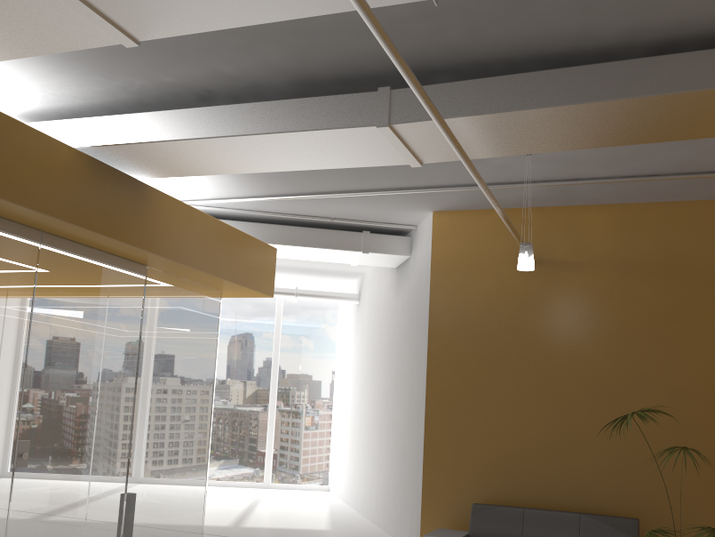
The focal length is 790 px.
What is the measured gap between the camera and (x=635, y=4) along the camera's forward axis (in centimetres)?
532

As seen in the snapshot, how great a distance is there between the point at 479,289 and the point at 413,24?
513cm

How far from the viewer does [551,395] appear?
9716 mm

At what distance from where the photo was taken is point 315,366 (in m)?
18.1

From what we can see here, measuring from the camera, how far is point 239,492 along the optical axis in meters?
16.4

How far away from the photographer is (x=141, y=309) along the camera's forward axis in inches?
351

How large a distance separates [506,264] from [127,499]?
542cm

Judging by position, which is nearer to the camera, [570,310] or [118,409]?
[118,409]

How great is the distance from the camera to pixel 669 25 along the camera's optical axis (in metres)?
5.56

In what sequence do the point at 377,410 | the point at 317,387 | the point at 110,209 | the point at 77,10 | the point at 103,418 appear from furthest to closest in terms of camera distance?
the point at 317,387 > the point at 377,410 > the point at 103,418 > the point at 110,209 > the point at 77,10

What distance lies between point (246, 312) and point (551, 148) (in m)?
12.3

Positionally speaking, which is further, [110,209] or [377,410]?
[377,410]

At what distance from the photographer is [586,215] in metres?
10.00

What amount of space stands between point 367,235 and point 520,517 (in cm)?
458

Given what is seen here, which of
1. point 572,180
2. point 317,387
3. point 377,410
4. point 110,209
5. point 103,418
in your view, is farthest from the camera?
point 317,387

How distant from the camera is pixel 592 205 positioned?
9.99 metres

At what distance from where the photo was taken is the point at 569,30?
5.70 m

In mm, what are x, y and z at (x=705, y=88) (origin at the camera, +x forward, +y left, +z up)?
(5537, -2399, 1238)

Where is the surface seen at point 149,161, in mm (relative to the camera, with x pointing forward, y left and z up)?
(7643, 2019, 1038)

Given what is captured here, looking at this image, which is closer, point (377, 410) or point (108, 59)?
point (108, 59)

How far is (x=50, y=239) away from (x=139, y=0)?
11.5 ft

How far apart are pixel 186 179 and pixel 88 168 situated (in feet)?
8.11

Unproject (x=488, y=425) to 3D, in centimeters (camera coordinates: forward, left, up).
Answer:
(990, -164, -198)
